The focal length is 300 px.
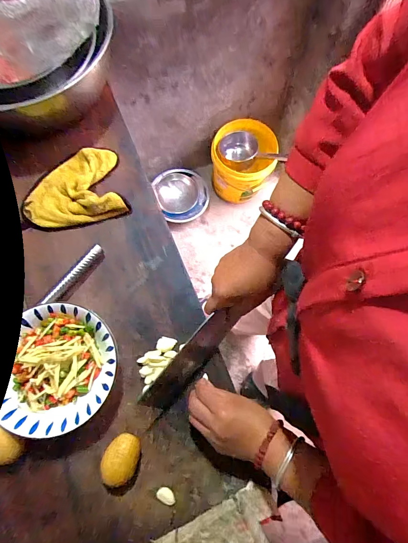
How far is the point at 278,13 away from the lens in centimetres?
90.4

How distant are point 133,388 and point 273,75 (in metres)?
1.172

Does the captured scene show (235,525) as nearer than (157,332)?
Yes

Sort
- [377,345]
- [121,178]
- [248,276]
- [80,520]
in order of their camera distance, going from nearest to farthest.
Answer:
[377,345], [248,276], [80,520], [121,178]

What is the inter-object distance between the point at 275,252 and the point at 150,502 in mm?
394

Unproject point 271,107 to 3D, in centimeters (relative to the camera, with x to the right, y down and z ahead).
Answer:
(27.8, -67.6, 123.6)

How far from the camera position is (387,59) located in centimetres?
26.1

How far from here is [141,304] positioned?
19.90 inches

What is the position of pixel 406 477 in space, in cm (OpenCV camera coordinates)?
(9.2, 9.4, 13.7)

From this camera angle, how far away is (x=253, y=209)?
1432 millimetres

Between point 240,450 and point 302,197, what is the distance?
1.072 feet

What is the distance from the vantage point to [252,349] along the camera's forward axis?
4.019ft

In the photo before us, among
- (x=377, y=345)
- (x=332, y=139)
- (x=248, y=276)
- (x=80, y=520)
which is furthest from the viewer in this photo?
(x=80, y=520)

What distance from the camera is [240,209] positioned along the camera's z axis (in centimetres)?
141.9

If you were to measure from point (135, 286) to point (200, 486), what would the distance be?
319 millimetres

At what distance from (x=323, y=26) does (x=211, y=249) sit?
860mm

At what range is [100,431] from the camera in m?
0.457

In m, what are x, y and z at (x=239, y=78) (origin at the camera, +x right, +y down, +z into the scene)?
(0.128, -0.698, 1.081)

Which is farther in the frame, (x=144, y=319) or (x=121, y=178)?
(x=121, y=178)

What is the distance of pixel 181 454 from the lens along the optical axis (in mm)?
453

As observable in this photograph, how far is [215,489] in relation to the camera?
1.434 ft

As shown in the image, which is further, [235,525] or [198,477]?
[198,477]

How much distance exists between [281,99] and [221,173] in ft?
1.258
